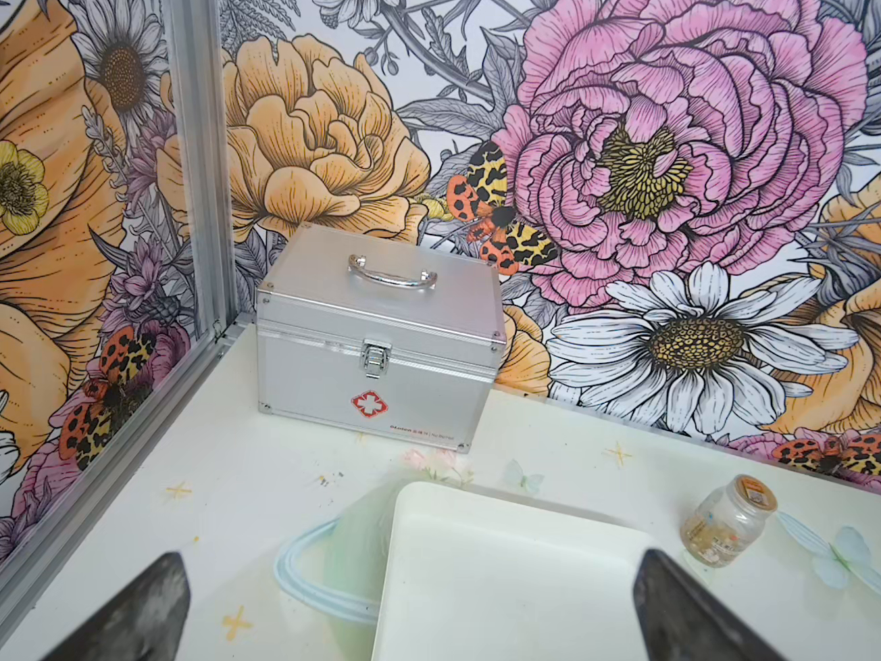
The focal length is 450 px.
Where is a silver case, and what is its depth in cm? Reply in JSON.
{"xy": [330, 316], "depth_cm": 45.2}
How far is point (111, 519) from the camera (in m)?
0.412
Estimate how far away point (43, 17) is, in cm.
33.3
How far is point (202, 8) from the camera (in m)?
0.467
